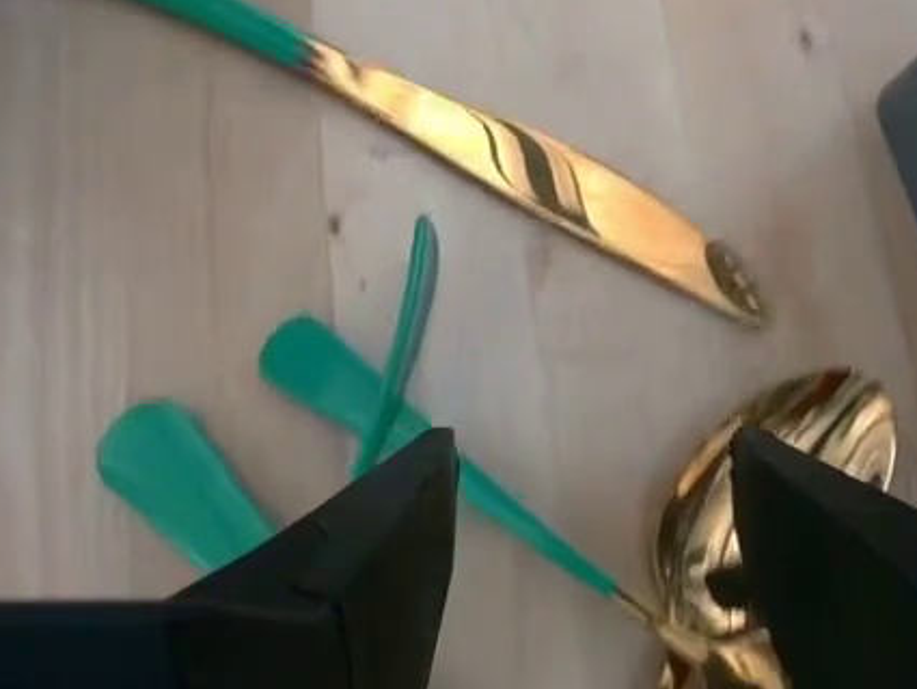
> In this photo, which way should my eyes move to go from the gold spoon at (827, 409) to the teal utensil handle at (313, 368), left or right?
left
> Taking horizontal pixel position as a number rising toward the right, does the gold spoon at (827, 409) score lower than the teal utensil handle at (313, 368)?
no
